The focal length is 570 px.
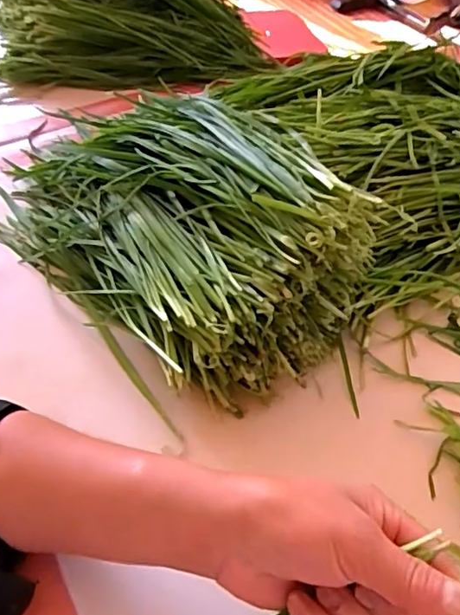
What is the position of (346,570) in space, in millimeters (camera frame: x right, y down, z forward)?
(50, 113, 248)

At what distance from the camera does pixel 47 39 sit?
2.151 ft

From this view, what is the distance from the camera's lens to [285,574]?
0.258m

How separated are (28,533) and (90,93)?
50.9 cm

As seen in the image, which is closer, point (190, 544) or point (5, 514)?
point (190, 544)

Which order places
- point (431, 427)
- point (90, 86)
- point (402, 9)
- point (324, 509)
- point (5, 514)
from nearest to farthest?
point (324, 509), point (5, 514), point (431, 427), point (90, 86), point (402, 9)

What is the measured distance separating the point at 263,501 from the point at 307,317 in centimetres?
17.3

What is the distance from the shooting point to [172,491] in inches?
10.77

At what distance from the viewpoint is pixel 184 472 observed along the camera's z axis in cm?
27.8

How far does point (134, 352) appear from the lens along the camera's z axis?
1.401ft

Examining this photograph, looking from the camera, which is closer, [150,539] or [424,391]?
[150,539]

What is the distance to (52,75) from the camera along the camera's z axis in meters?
0.656

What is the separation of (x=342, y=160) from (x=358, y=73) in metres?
0.147

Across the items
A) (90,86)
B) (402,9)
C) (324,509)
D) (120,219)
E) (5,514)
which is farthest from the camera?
(402,9)

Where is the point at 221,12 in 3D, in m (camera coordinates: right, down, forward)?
(-0.010, -0.378, 0.728)

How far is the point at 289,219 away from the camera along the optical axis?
373 millimetres

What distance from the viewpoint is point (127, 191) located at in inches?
17.65

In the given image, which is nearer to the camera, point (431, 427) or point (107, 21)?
point (431, 427)

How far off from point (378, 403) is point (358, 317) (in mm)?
69

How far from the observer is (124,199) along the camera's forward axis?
44.8 centimetres

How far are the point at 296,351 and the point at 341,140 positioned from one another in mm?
210

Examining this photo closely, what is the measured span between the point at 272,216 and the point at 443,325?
17.9cm

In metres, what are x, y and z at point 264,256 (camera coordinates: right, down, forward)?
(0.023, -0.034, 0.379)
